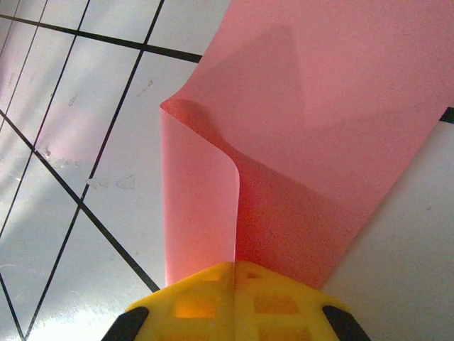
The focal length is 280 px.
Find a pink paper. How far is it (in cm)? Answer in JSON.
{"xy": [320, 95], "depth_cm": 9.0}
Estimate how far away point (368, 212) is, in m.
0.078
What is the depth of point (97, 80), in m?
0.185
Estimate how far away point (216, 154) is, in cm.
11.0
